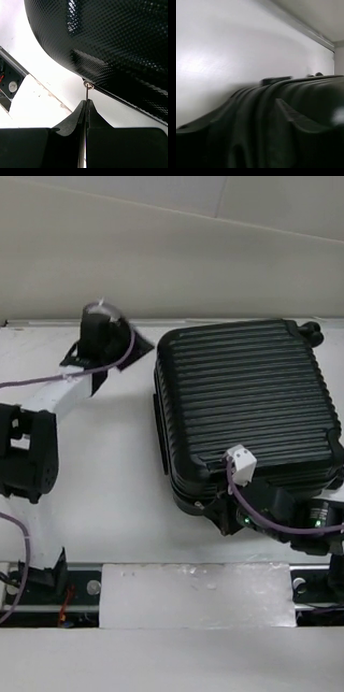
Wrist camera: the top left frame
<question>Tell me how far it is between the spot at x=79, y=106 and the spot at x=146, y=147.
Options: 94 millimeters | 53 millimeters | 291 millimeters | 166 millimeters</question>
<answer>94 millimeters</answer>
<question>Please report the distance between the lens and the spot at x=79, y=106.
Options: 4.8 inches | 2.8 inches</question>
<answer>4.8 inches</answer>
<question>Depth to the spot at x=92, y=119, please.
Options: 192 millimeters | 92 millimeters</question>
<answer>92 millimeters</answer>
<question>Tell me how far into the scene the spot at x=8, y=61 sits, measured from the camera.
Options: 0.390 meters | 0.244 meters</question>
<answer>0.390 meters</answer>
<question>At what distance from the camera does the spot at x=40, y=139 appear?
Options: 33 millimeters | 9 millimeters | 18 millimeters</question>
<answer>33 millimeters</answer>
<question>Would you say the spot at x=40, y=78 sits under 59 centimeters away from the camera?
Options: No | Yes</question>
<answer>Yes</answer>
